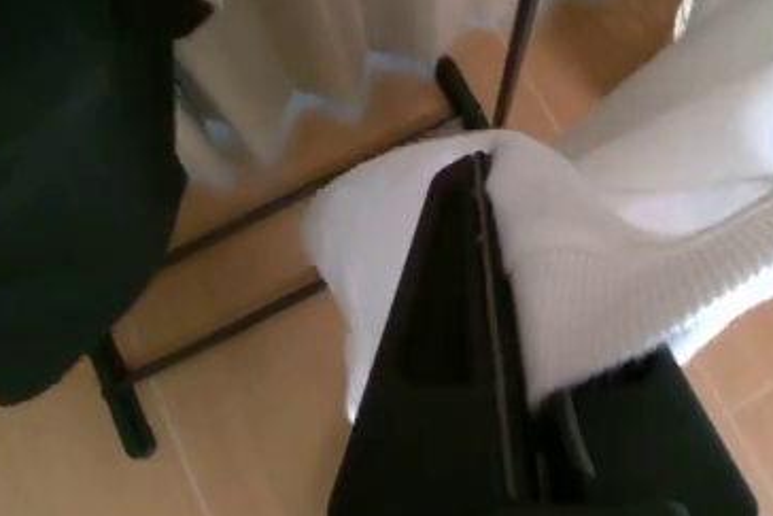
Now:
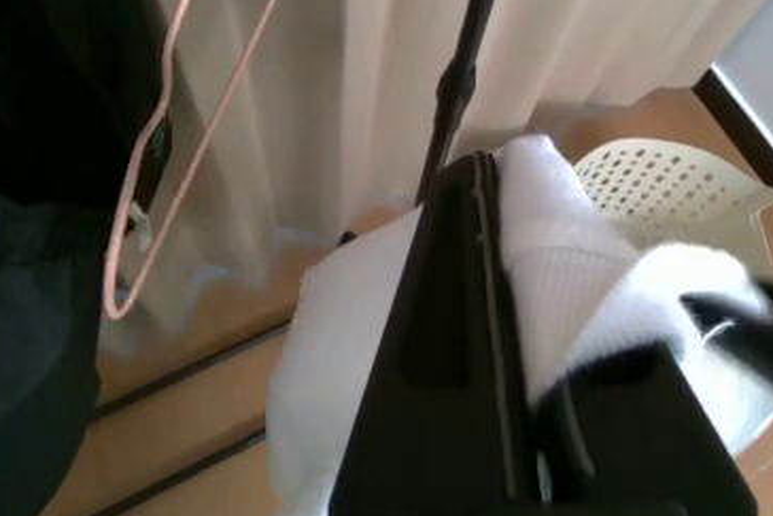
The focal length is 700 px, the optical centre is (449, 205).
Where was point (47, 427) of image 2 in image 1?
[118, 196]
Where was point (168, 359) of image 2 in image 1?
[267, 191]
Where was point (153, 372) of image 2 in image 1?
[253, 204]
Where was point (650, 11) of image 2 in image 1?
out of view
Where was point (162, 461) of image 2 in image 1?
[267, 290]
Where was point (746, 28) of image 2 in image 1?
out of view
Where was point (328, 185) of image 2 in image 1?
out of view
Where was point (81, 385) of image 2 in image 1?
[156, 161]
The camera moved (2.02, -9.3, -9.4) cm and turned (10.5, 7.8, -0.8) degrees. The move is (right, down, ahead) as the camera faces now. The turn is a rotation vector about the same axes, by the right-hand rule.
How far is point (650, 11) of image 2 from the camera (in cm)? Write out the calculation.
Match in image 1: out of view, so can't triangulate
Depth ≈ 129.1 cm
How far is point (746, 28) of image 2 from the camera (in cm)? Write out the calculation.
Match in image 1: out of view, so can't triangulate
Depth ≈ 156.5 cm
